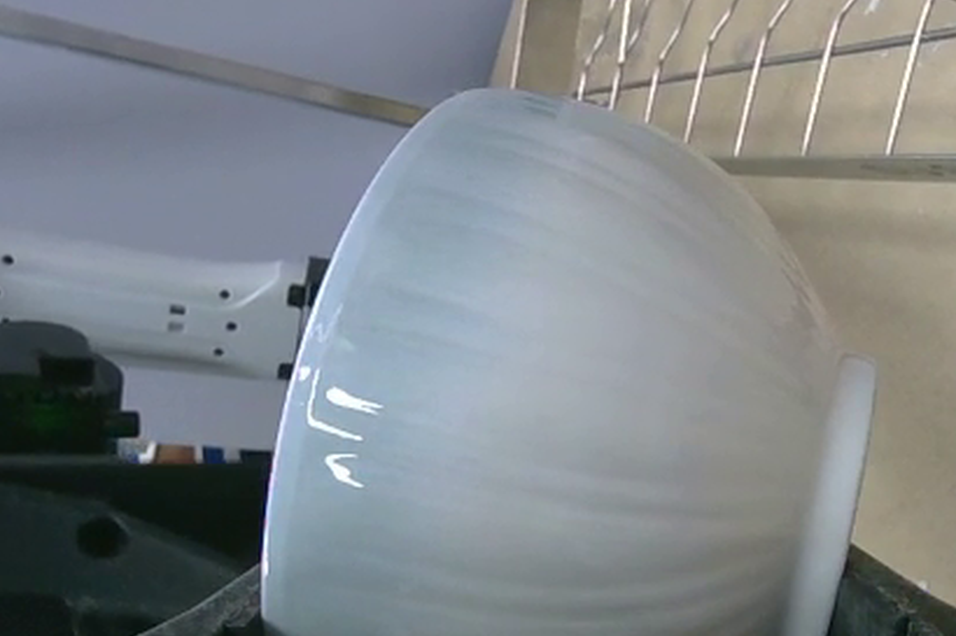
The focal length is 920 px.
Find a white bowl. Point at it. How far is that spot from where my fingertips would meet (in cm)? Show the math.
Where the fingertips would meet: pixel (565, 535), depth: about 15.0 cm
White bowl: pixel (574, 432), depth: about 10.2 cm
Forward = object depth - fingertip depth = 10.2 - 15.0 = -4.8 cm
Right of the fingertips: about 0.1 cm
Down from the fingertips: about -1.7 cm
Total distance = sqrt(forward^2 + right^2 + down^2) = sqrt((-4.8)^2 + 0.1^2 + (-1.7)^2) = 5.1 cm
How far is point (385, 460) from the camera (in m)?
0.100
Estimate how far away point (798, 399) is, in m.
0.115
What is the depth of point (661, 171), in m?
0.118
